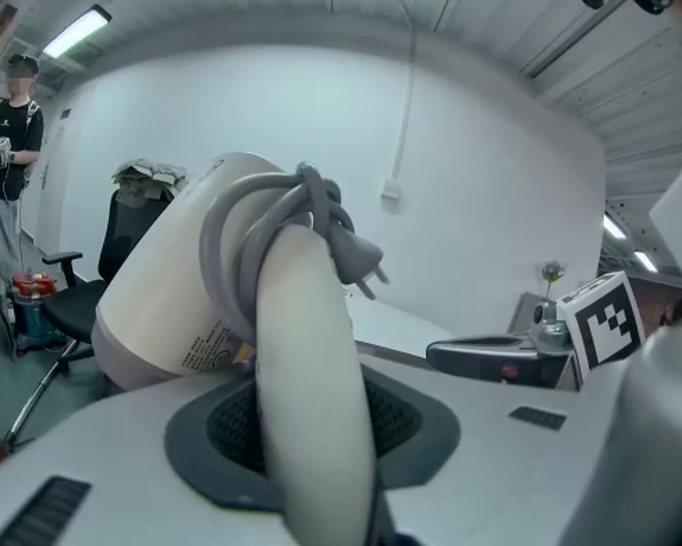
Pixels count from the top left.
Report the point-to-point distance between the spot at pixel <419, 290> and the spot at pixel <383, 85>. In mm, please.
1148 millimetres

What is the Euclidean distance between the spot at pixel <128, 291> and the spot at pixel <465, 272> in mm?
1272 millimetres

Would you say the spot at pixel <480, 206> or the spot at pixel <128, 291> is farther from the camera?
The spot at pixel <480, 206>

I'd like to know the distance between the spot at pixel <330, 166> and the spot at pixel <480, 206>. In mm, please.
840 millimetres

